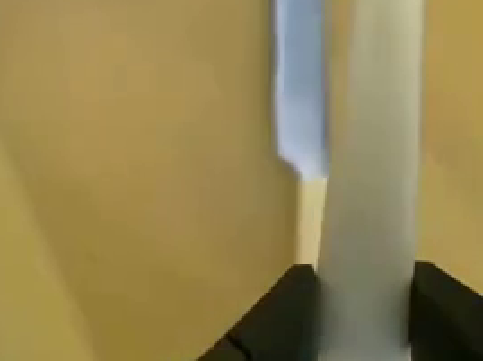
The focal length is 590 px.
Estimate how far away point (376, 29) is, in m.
0.105
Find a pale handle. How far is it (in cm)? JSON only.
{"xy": [374, 176], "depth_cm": 9.9}
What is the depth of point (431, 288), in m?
0.093
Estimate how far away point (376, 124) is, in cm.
10.1
